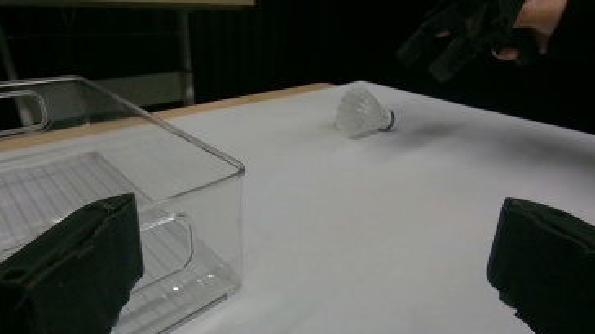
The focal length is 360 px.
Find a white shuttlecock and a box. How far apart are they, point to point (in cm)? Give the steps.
White shuttlecock: at (362, 118), depth ≈ 44.4 cm
Box: at (48, 145), depth ≈ 34.8 cm
Difference across the image ≈ 33.6 cm
Depth difference = 44.4 - 34.8 = 9.6 cm
Total distance = √(difference across the image² + depth difference²) = √(33.6² + 9.6²) = 34.9 cm
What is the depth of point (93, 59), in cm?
159.7
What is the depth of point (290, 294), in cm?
20.9
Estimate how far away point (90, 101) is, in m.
0.324
